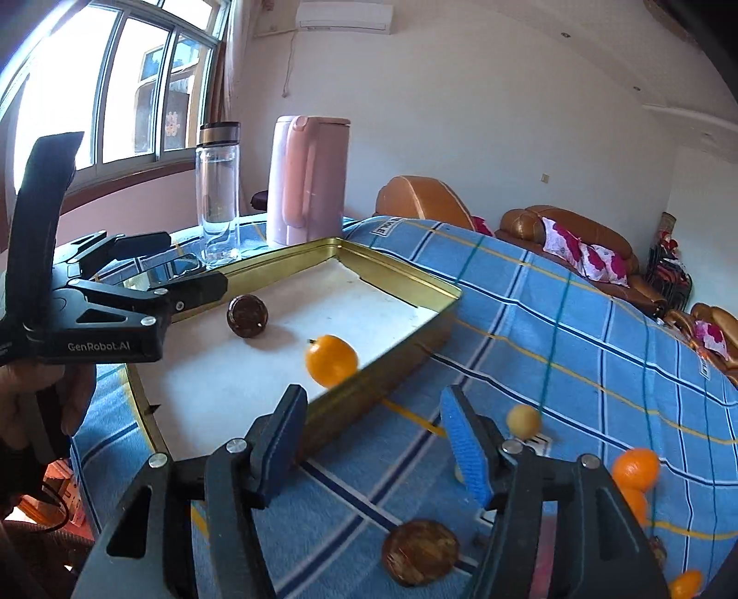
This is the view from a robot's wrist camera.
Report the depth value at the point at (520,348).
Looks like 0.29 metres.
Now find how far the point at (455,121) is from the point at (180,193).
Somewhere around 2.22 metres.
Tell me the distance from the viewpoint to the point at (455,121).
I'd say 1.97 metres.
